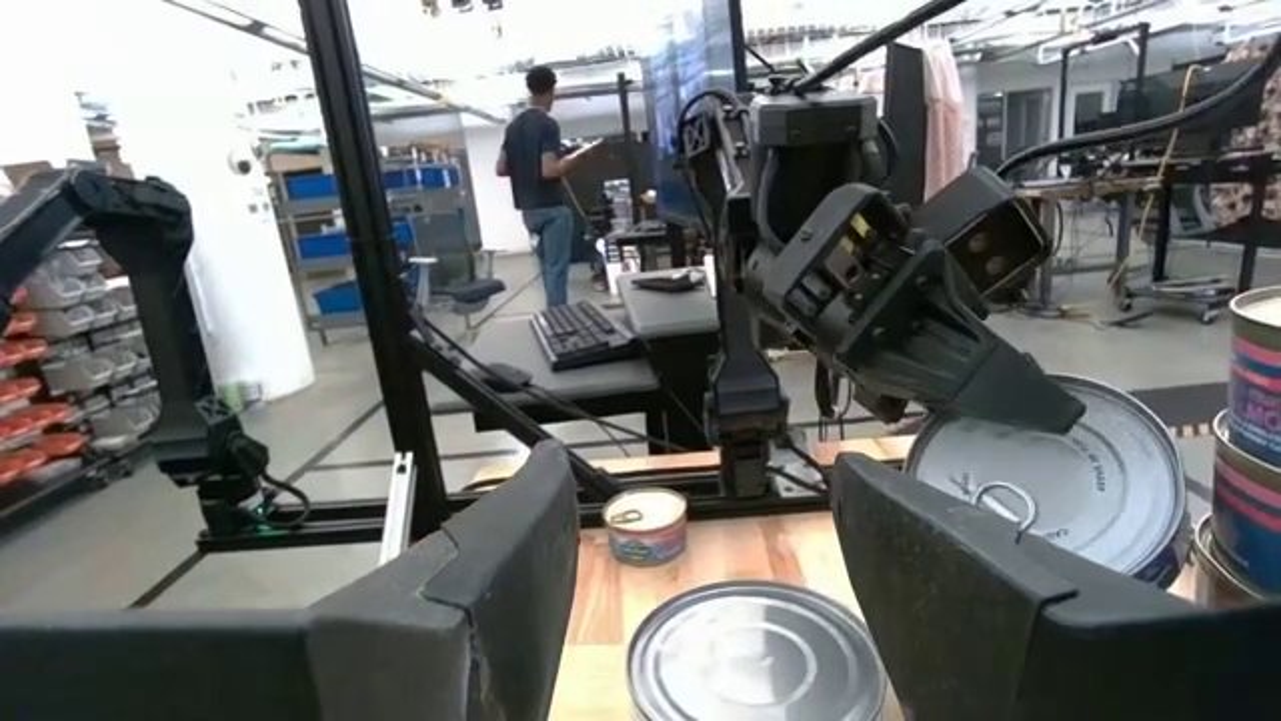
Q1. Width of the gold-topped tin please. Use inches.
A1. 3.2

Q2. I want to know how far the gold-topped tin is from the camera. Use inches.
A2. 25.3

